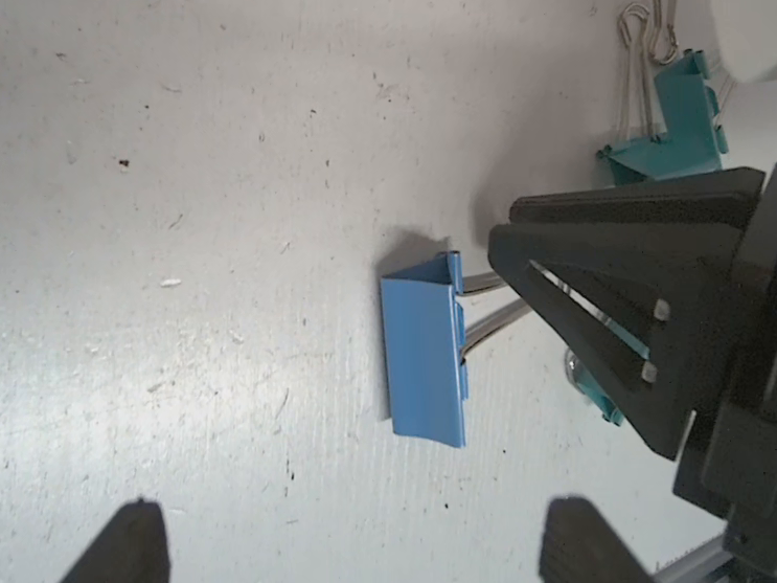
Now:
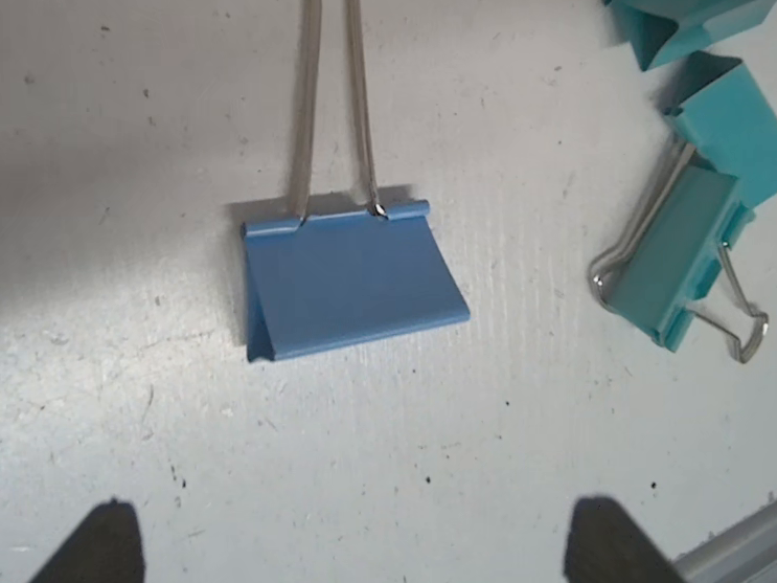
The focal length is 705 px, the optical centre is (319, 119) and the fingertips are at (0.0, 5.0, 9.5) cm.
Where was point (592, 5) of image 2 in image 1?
[592, 156]
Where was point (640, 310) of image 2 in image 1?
[599, 389]
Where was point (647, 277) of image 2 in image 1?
[604, 365]
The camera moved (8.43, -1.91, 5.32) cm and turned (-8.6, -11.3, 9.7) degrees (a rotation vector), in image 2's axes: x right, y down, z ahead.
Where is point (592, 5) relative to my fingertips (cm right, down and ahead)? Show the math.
In image 1: (592, 156)
Lens distortion: small
With the camera's turn undone = (592, 156) rotated by (8.6, 11.3, -9.7) degrees = (764, -16)
Shift in x = 764 - 592 = 172 px
Pixels from centre = 764 - 319 = 445 px
Depth = (focal length * move right - pixels from centre * move ahead) / shift = (705 * 8.43 - 445 * 5.32) / 172 = (5943.15 - 2367.4) / 172 = 3575.75 / 172 = 20.8 cm
Right of the camera ~ 8.0 cm
Down from the camera ~ -3.2 cm
Offset = (right, down, depth) - fingertips = (8.0, -3.2, 20.8) - (0.0, 5.0, 9.5) = (8.0, -8.2, 11.3) cm
Would the fingertips close on that exact spot? no
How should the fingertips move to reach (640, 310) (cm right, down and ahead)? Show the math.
In image 1: (599, 389)
Lens distortion: small
With the camera's turn undone = (599, 389) rotated by (8.6, 11.3, -9.7) degrees = (796, 231)
Shift in x = 796 - 640 = 156 px
Pixels from centre = 796 - 319 = 477 px
Depth = (focal length * move right - pixels from centre * move ahead) / shift = (705 * 8.43 - 477 * 5.32) / 156 = (5943.15 - 2537.64) / 156 = 3405.51 / 156 = 21.8 cm
Right of the camera ~ 9.8 cm
Down from the camera ~ 5.4 cm
Offset = (right, down, depth) - fingertips = (9.8, 5.4, 21.8) - (0.0, 5.0, 9.5) = (9.8, 0.4, 12.3) cm
Would the fingertips close on that exact spot? no
